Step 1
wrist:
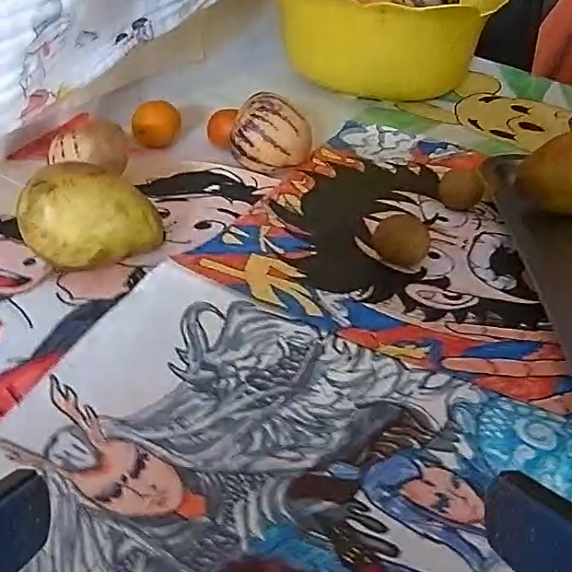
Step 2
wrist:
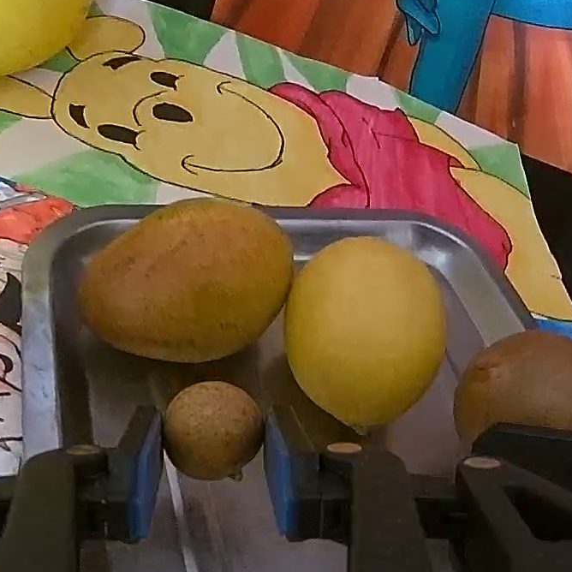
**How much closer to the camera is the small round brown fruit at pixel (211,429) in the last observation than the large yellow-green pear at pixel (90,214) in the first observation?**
169 mm

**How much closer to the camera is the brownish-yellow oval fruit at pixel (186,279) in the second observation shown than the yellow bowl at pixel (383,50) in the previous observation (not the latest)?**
321 mm

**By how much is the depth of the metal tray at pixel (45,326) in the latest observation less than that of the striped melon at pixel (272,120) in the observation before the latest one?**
203 mm

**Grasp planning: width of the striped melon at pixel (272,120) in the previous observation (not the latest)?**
51 mm

